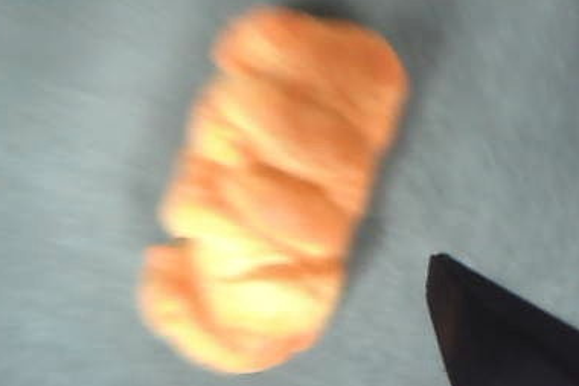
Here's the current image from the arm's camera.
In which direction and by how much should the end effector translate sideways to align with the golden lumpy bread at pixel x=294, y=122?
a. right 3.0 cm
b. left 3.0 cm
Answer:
a
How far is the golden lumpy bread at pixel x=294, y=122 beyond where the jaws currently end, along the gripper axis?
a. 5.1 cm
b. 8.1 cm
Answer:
b
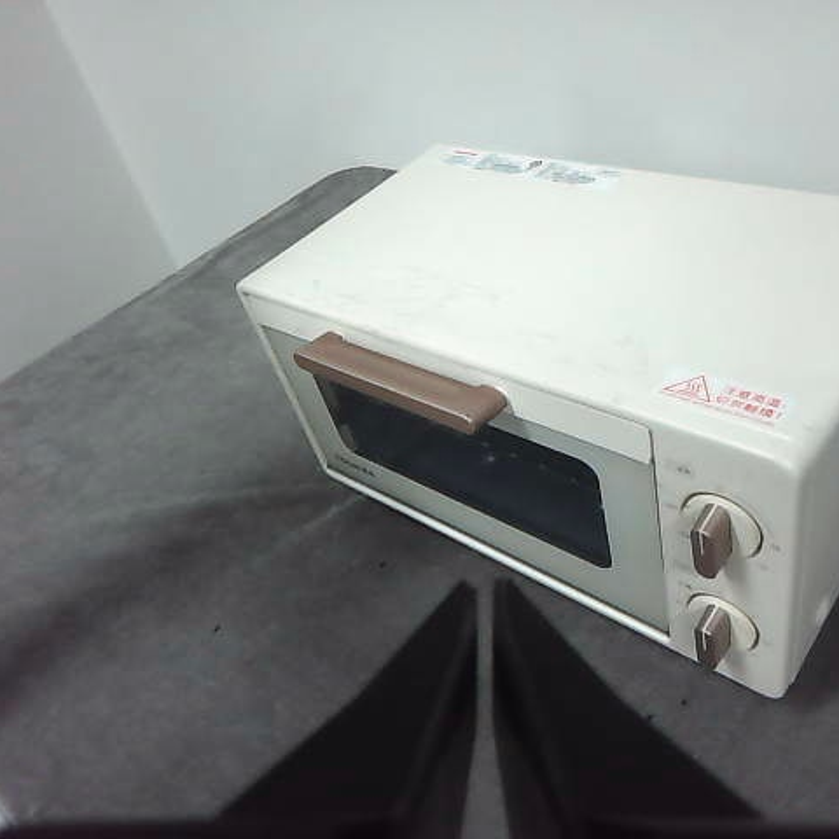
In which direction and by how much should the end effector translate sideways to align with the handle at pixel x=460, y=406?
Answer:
left 1.0 cm
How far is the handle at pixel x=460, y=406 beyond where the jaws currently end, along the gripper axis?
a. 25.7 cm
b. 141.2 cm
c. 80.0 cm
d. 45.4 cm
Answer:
a
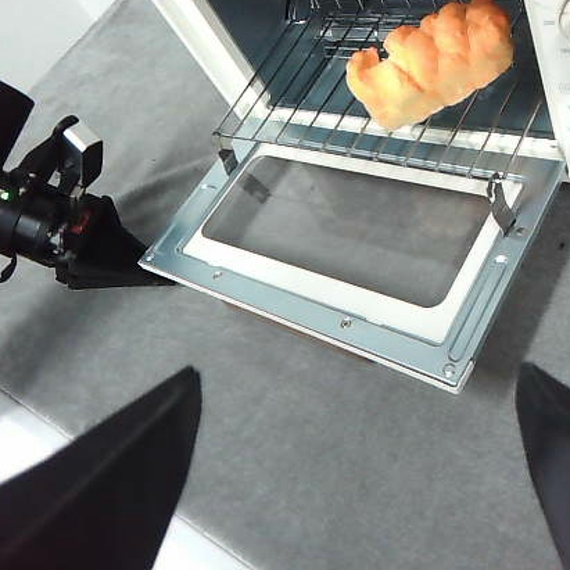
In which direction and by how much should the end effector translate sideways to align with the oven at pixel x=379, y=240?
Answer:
right 1.8 cm
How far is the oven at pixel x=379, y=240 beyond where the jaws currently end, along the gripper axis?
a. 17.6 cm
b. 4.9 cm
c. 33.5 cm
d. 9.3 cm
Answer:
c
